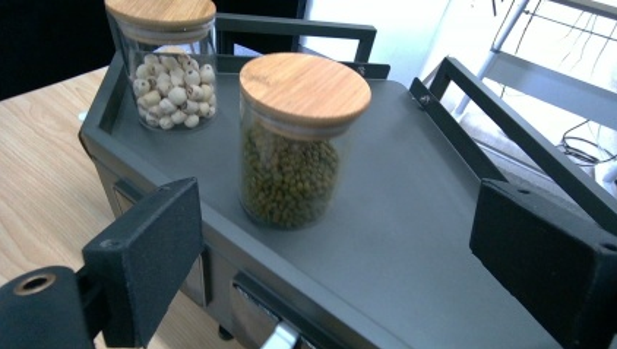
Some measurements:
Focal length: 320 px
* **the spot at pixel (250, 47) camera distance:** 153.4 cm.
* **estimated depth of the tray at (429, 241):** 21.1 cm.
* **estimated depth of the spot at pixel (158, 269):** 7.2 cm.
